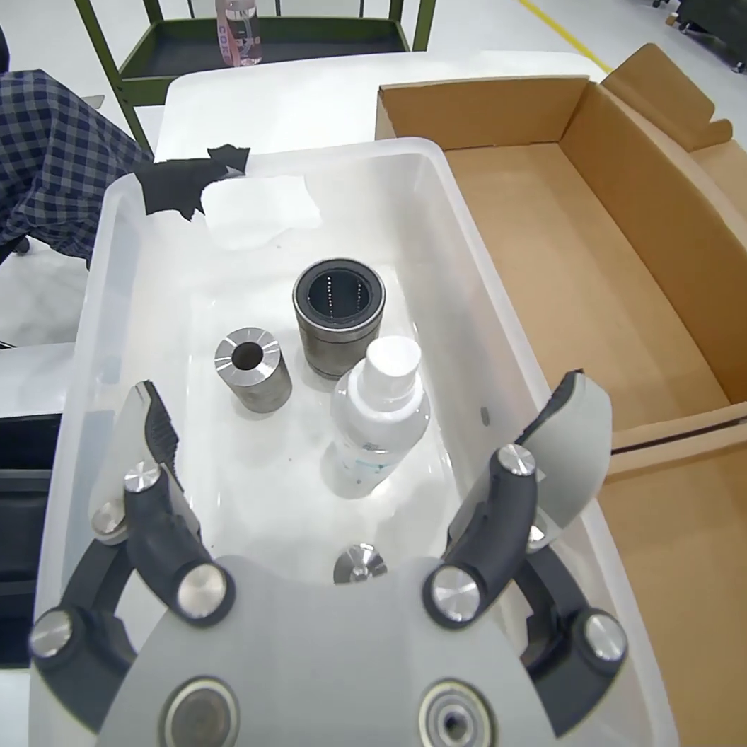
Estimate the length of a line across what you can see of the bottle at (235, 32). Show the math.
True size ≈ 9.5 cm
Opposite edges: (218, 34), (259, 30)
Size in pixels = √((259 - 218)² + (34 - 30)²) = 41 px
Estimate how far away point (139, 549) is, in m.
0.07
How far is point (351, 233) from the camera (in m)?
0.24
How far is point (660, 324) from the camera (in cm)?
24.7
